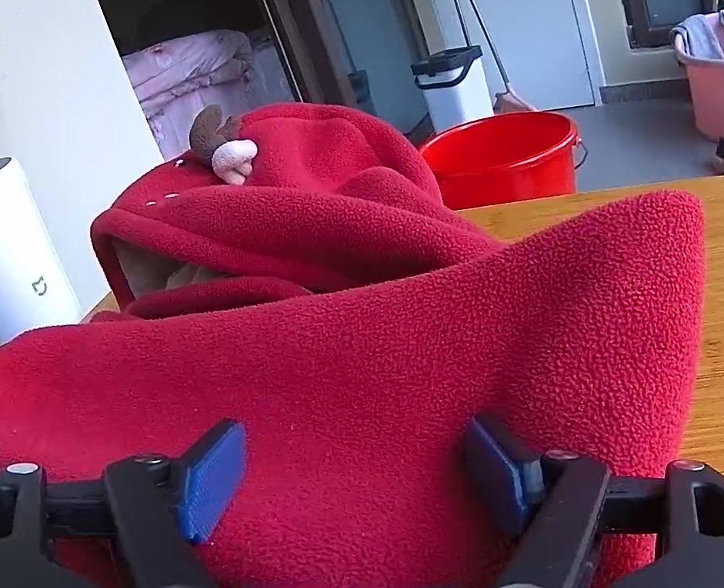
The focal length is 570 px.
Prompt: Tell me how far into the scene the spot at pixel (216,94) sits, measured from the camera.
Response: 196.6 centimetres

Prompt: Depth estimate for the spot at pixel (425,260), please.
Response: 21.9 centimetres

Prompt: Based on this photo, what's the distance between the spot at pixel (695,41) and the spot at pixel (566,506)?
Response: 213.4 centimetres

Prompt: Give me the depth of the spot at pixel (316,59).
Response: 157.0 centimetres

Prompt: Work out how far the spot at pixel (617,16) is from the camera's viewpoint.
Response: 198.9 centimetres

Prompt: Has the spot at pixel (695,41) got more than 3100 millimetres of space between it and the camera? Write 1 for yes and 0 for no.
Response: 0

